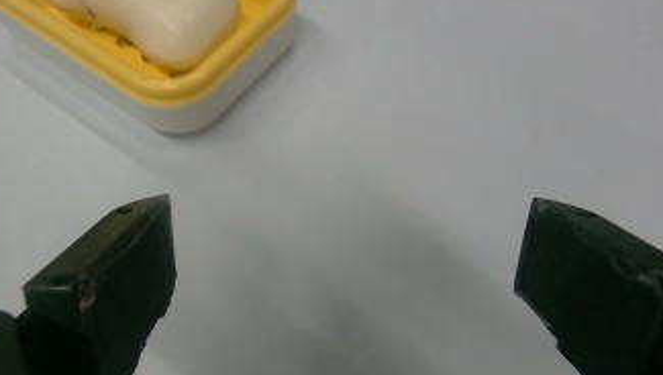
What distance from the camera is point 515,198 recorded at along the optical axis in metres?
0.203

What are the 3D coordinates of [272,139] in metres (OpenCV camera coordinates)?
(-0.028, -0.022, 0.204)

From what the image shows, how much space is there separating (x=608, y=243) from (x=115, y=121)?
7.70 inches

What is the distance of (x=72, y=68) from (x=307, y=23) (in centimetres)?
11.9

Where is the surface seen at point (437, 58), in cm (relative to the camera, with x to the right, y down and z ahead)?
(5.5, -6.8, 23.9)

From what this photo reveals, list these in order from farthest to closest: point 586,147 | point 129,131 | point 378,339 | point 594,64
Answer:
point 594,64, point 586,147, point 129,131, point 378,339

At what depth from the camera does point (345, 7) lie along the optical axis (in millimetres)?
251

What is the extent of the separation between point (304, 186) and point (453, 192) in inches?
2.61

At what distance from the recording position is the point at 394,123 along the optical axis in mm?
216

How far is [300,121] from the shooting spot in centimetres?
21.1

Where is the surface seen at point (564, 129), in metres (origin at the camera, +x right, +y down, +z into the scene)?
(0.113, -0.028, 0.225)

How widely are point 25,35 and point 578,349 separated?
0.770ft

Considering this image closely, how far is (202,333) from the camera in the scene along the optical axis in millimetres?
160

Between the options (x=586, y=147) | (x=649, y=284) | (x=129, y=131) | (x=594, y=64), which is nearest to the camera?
(x=649, y=284)

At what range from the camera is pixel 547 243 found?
8.6cm

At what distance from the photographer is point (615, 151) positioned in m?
0.222

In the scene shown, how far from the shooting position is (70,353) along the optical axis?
0.062m

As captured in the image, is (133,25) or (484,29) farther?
(484,29)

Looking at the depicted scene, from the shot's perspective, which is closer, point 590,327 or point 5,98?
point 590,327

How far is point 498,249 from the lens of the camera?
0.190m

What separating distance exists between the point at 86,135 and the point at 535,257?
0.188 meters

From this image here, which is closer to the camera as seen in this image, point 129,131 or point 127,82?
point 127,82
